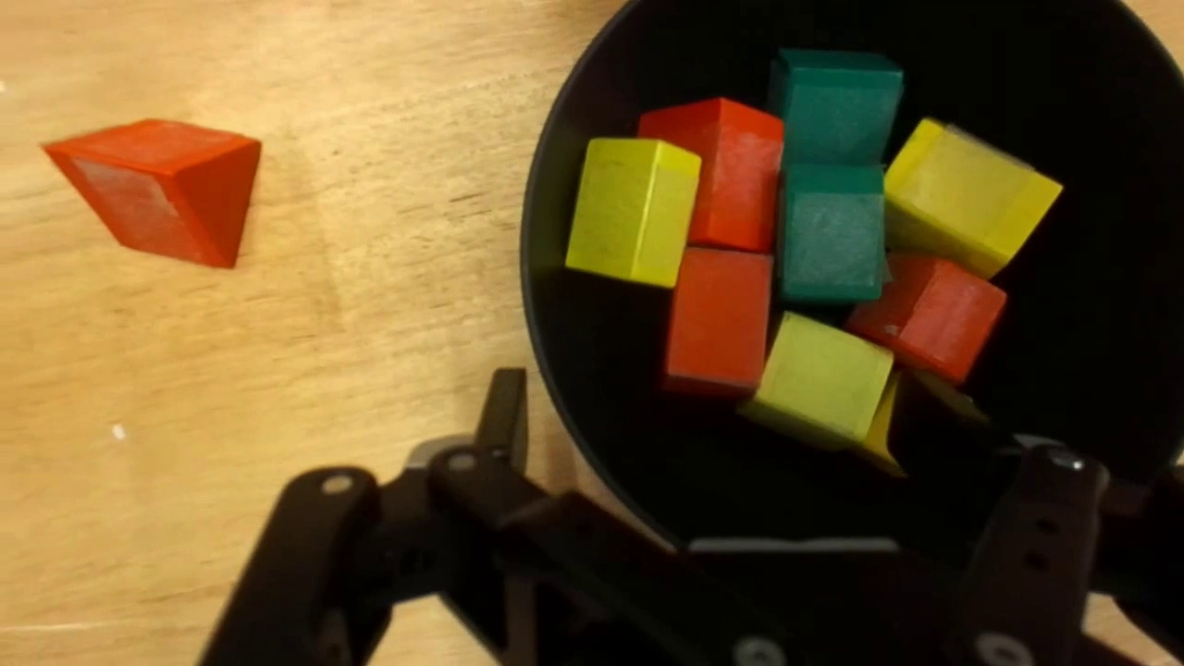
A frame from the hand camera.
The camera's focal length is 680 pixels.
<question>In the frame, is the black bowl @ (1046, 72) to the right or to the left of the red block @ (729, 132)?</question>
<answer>right</answer>
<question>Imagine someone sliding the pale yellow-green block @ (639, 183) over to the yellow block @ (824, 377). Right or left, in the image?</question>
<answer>right</answer>
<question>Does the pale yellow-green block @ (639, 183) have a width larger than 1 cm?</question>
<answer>yes</answer>
